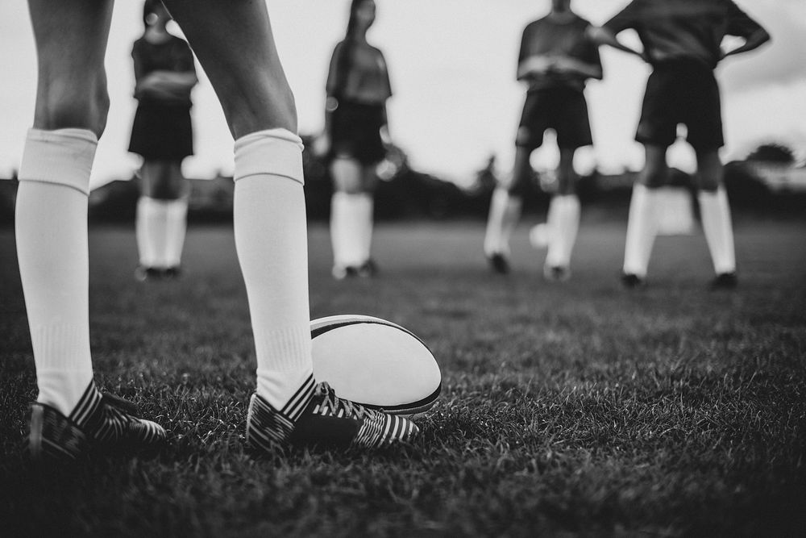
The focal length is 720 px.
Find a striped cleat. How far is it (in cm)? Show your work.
Position in the image: (322, 423)
Endpoints: (247, 419), (417, 427)
Apparent size = √((417 − 247)² + (427 − 419)²) = 170 px
True size ≈ 23.5 cm
Distance = focal length × true size / apparent size = 720 × 23.5 / 170 = 99.5 cm
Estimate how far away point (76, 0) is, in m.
0.909
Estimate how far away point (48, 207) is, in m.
0.939
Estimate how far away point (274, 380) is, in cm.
97.6
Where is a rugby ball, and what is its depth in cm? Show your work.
Position in the image: (375, 363)
Endpoints: (310, 332), (438, 394)
Apparent size = √((438 − 310)² + (394 − 332)²) = 142 px
True size ≈ 22.2 cm
Distance = focal length × true size / apparent size = 720 × 22.2 / 142 = 112.6 cm
